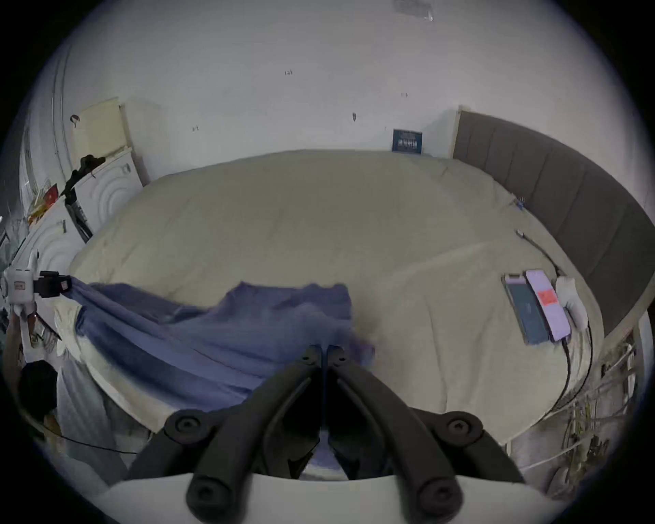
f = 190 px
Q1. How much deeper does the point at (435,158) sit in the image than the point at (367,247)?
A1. 45.7 cm

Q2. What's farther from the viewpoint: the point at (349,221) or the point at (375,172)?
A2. The point at (375,172)

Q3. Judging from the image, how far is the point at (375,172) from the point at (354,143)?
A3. 51.7 cm

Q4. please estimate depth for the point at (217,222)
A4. 41.2 cm

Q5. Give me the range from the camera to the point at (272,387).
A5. 6.5 cm

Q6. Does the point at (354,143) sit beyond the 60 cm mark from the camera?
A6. Yes

